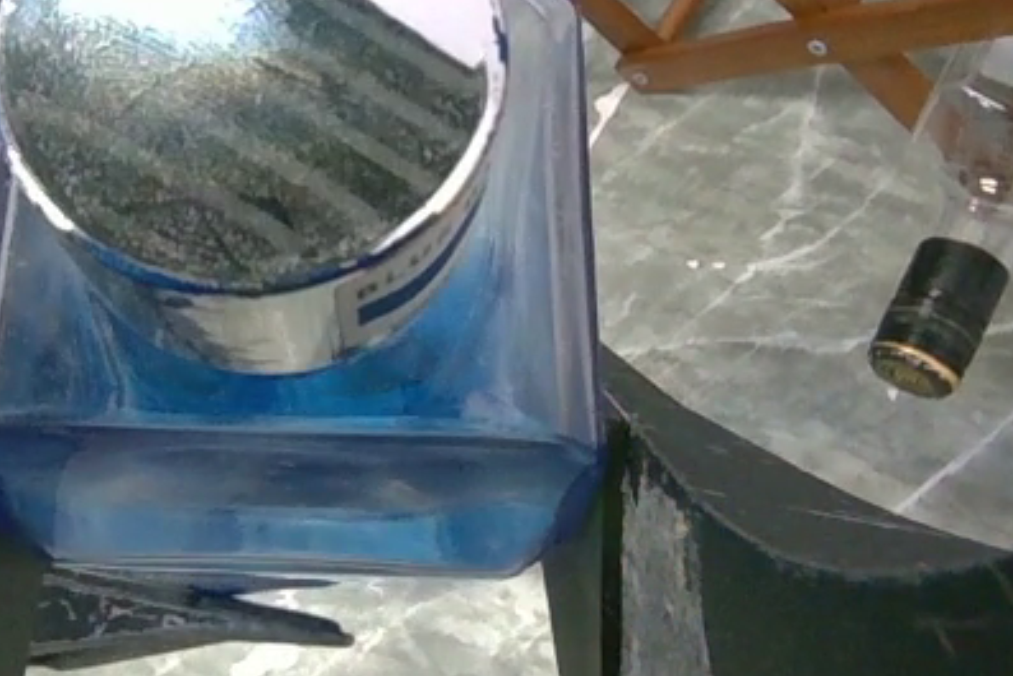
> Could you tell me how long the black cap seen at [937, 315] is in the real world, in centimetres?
5.2 centimetres.
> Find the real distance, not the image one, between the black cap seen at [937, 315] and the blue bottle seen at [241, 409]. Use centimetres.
32.7 centimetres.
